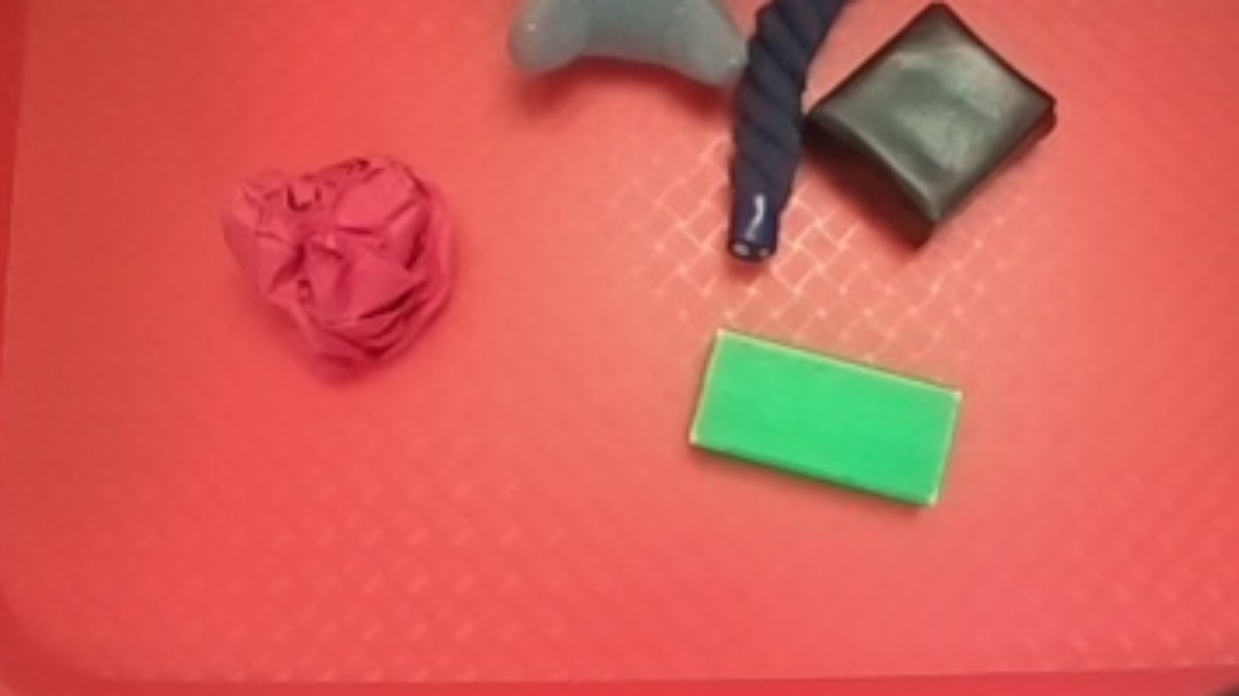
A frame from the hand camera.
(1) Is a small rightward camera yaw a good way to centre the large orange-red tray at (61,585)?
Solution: No
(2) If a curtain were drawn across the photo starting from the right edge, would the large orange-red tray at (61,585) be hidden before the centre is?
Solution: No
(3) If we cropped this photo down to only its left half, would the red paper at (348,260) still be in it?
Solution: Yes
